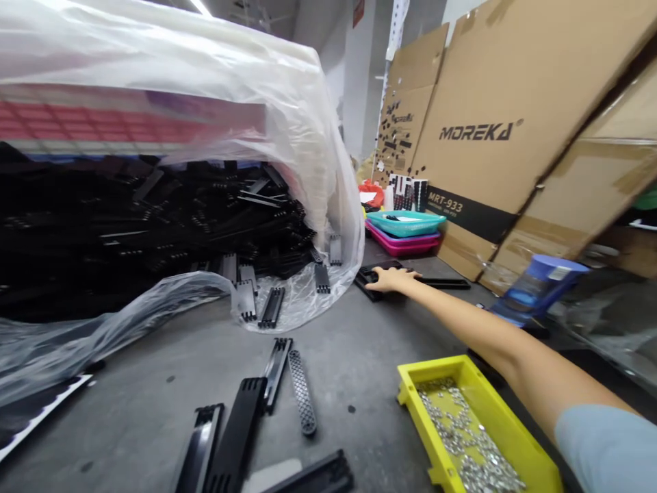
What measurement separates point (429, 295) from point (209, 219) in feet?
2.161

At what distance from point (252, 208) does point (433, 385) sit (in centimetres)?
68.8

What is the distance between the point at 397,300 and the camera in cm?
53.4

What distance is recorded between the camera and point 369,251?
2.560 ft

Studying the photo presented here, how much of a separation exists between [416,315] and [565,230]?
1.186 feet

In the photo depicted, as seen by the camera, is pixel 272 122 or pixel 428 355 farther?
pixel 272 122

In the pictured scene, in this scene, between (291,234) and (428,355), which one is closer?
(428,355)

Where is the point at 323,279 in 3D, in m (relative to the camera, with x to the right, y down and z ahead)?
(-0.013, 0.120, 0.602)

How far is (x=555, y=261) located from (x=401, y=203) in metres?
0.664

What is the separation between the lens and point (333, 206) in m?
0.689

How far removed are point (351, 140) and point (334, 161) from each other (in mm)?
1632

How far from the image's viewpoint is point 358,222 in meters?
0.549

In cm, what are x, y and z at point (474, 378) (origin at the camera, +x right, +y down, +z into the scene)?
(21.2, 25.1, 29.8)

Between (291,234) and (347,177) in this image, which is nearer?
(347,177)

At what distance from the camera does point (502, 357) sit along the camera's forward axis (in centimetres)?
25.3

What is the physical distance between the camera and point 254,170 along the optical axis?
0.809m

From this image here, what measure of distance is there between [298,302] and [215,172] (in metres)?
0.638

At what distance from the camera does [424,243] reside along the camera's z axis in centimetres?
70.2

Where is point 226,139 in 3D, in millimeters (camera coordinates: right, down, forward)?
(-272, -375, 603)

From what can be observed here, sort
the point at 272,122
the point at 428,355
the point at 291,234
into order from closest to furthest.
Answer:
the point at 428,355 → the point at 272,122 → the point at 291,234

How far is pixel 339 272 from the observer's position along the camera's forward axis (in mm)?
639

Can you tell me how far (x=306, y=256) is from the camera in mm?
690

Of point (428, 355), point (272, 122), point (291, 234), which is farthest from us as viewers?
point (291, 234)
